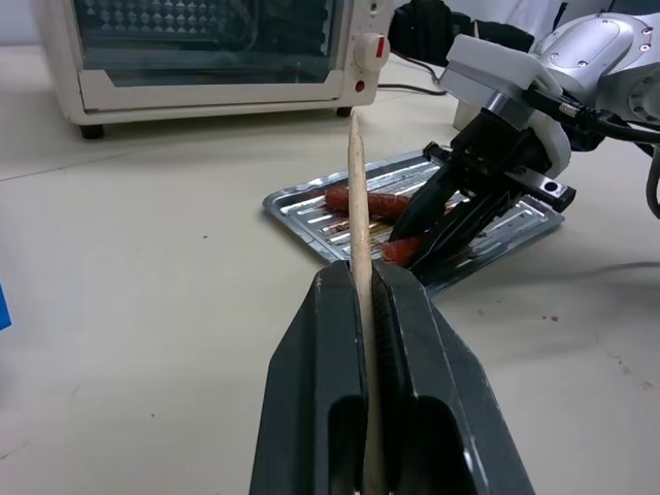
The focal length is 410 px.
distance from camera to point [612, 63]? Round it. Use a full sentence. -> Point [612, 63] sits 23 cm from the camera.
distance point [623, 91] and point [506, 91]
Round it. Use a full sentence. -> From point [623, 91] to point [506, 91] it is 8 cm.
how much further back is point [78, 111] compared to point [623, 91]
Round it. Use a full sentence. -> The depth offset of point [78, 111] relative to point [623, 91] is 11 cm.
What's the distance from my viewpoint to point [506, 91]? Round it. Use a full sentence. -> From the viewpoint of this photo, point [506, 91] is 21 cm away.
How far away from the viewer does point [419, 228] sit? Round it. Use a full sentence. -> The distance from the camera to point [419, 228] is 27 cm.
